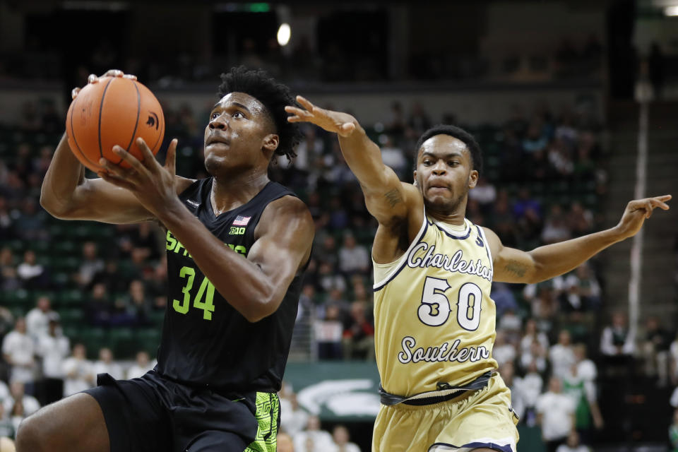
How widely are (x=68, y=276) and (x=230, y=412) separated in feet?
42.7

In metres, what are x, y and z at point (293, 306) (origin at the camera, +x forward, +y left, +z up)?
(4.19, 0.22, -0.39)

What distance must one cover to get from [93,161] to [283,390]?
374 inches

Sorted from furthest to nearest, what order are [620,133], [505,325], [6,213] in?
1. [620,133]
2. [6,213]
3. [505,325]

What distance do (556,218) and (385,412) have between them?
13.3m

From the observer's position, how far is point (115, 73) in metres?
3.87

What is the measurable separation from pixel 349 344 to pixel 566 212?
666cm

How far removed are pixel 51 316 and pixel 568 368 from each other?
8.34 meters

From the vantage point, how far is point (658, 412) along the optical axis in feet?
42.9

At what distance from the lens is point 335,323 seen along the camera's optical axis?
14.2 meters

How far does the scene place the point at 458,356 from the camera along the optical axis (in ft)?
16.4

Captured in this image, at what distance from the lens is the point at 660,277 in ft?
61.0

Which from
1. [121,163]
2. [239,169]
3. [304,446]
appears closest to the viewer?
[121,163]

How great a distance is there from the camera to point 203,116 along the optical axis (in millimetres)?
21500

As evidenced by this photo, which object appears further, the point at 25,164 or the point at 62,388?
the point at 25,164

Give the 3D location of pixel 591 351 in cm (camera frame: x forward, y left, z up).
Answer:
(1435, -419, -208)

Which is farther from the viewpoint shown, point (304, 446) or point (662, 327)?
point (662, 327)

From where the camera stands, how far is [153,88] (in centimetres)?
2195

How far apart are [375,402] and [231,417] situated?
30.1 feet

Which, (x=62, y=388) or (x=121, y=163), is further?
(x=62, y=388)

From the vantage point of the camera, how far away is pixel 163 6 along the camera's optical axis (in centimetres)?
2472

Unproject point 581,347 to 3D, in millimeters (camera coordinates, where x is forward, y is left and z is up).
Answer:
(13625, -3818, -1906)

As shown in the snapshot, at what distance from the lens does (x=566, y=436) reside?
41.8ft
